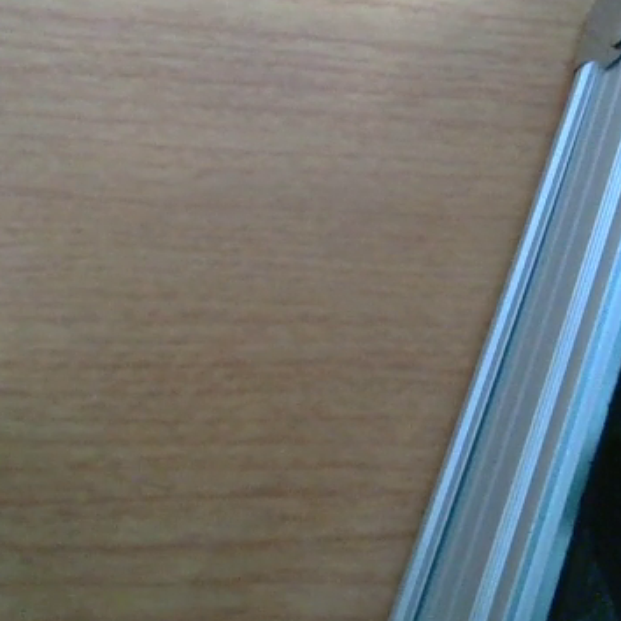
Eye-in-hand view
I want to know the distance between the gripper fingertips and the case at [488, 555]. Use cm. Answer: around 3 cm
